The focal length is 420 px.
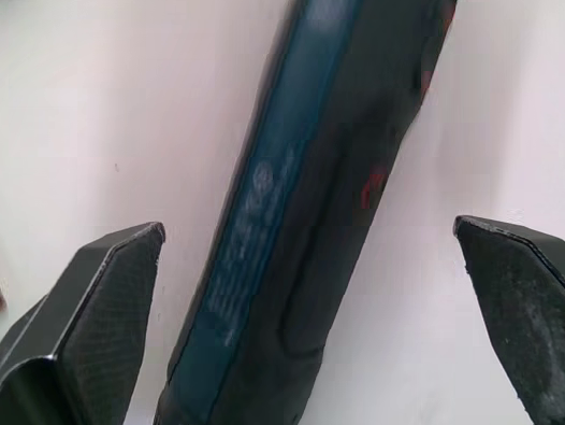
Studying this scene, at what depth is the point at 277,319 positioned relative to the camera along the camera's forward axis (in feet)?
0.337

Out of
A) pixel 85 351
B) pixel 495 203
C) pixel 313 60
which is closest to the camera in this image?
pixel 85 351

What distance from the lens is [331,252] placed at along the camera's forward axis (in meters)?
0.104

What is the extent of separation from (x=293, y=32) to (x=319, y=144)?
0.081 feet

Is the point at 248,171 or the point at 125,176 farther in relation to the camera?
the point at 125,176

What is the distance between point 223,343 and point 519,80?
0.352 ft

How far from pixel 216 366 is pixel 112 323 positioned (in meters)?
0.041

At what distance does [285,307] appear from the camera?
102 mm

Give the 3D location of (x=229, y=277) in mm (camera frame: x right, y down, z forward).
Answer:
(-13, 15, 100)

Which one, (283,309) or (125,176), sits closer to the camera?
(283,309)

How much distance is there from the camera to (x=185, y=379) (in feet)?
0.358

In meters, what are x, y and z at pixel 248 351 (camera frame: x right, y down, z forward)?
(-0.008, 0.034, 0.103)

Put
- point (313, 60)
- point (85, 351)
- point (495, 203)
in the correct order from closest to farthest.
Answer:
point (85, 351) → point (313, 60) → point (495, 203)

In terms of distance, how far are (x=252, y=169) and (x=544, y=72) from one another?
0.087 meters

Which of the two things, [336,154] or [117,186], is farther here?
[117,186]

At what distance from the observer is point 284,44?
90mm

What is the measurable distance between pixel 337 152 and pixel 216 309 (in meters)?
0.048

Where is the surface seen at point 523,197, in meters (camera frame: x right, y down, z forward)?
(0.071, -0.004, 0.120)

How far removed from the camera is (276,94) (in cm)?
9.1

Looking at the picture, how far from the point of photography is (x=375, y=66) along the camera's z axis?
0.308 ft

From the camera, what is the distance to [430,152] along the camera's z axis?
0.119 metres

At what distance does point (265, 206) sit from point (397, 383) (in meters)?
0.070

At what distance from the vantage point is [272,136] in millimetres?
93
